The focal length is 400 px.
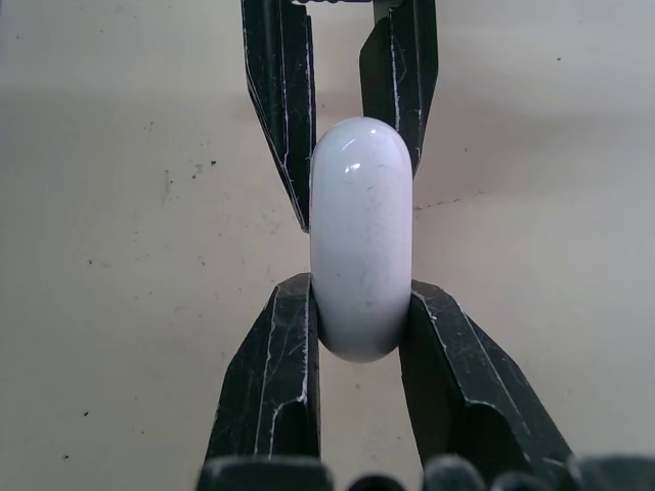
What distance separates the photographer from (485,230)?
0.153 m

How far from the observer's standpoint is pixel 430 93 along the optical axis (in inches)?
4.04

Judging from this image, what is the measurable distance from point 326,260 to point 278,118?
39 millimetres

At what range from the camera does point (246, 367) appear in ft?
0.215

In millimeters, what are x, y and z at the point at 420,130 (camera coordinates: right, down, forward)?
(23, -30, 102)

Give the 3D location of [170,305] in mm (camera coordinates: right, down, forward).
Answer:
(-57, 21, 142)

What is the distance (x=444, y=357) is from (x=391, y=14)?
0.085 metres

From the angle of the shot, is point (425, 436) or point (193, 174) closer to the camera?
point (425, 436)

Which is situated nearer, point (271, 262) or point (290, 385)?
point (290, 385)

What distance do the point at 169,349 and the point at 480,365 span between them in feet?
0.357

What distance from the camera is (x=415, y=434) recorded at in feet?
0.245

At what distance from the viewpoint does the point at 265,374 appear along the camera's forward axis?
0.208ft

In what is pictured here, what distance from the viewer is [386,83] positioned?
0.338 feet

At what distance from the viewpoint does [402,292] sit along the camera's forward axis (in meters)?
0.080

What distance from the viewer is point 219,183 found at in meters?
0.156

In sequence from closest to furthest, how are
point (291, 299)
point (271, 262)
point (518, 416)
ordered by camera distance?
point (518, 416) → point (291, 299) → point (271, 262)

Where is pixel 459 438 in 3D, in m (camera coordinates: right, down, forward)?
(0.020, 0.030, 0.062)

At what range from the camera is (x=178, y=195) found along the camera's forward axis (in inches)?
6.06

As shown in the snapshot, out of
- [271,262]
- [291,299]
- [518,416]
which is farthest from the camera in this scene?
[271,262]

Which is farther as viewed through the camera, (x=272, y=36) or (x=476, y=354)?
(x=272, y=36)

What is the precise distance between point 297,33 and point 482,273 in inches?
4.09

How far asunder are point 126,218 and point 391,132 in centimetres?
11.5

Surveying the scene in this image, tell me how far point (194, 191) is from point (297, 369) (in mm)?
111
